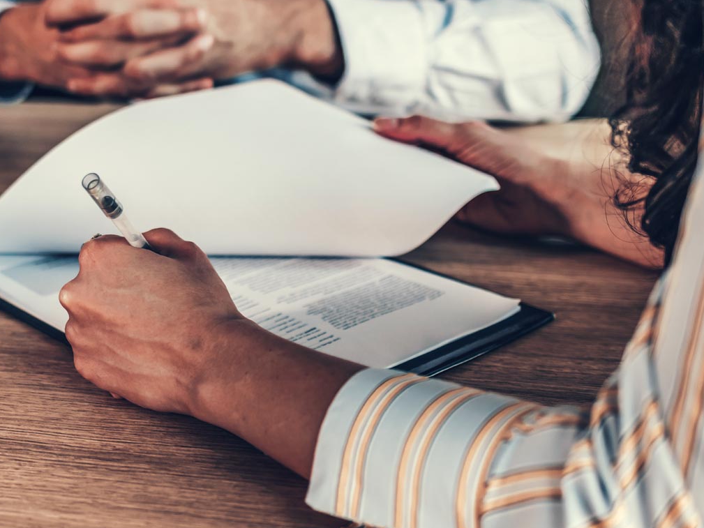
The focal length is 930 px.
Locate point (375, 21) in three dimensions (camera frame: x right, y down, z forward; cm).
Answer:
(3, -28, 106)

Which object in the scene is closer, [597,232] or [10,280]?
[10,280]

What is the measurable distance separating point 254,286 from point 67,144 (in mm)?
177

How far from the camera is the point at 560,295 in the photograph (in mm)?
674

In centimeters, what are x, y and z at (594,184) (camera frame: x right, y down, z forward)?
(20, -7, 78)

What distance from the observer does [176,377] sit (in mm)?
482

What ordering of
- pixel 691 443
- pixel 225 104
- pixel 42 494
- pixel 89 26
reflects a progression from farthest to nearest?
pixel 89 26
pixel 225 104
pixel 42 494
pixel 691 443

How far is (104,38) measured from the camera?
0.92 m

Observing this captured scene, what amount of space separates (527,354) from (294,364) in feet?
0.59

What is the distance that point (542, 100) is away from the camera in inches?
44.6

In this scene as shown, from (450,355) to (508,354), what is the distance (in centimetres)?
5

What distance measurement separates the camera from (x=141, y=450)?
0.46m

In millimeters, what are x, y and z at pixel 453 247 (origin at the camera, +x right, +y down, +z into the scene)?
(80, -13, 748)

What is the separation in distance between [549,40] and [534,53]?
3 cm

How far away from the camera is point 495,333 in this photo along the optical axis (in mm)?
587

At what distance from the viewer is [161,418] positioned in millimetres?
487

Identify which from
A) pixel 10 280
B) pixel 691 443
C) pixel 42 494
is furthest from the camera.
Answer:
pixel 10 280

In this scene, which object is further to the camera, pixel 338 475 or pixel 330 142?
pixel 330 142

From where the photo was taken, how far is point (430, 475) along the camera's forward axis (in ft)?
1.31

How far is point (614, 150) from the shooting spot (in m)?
0.77

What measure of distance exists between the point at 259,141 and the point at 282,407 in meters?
0.31

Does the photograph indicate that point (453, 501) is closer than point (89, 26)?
Yes

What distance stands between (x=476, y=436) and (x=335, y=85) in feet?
2.42
